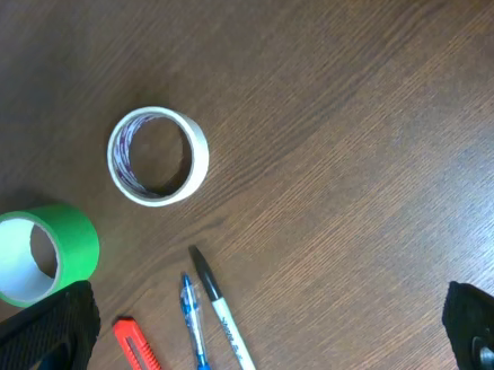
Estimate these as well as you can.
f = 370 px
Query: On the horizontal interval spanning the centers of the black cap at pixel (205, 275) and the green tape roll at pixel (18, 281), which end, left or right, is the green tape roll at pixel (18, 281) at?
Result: left
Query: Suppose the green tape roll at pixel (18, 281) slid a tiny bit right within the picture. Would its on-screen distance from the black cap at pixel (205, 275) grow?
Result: no
